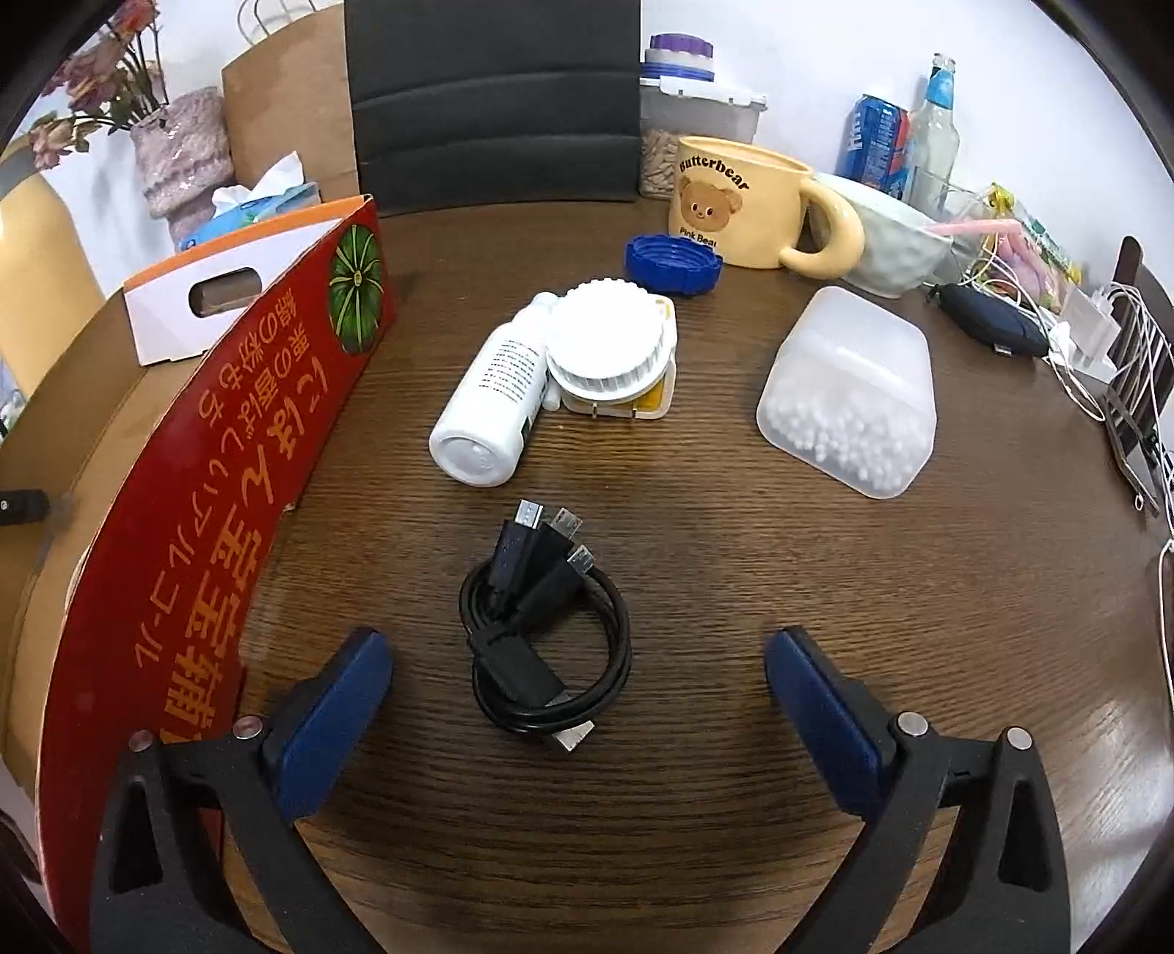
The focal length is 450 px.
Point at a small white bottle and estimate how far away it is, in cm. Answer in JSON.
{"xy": [483, 428], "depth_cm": 12.9}
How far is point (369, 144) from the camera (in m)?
0.279
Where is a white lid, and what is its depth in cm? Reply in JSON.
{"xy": [613, 336], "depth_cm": 12.7}
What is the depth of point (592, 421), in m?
0.164
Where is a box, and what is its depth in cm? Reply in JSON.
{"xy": [197, 494], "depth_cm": 8.5}
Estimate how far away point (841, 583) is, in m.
0.125
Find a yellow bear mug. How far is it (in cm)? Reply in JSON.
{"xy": [739, 200], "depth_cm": 21.8}
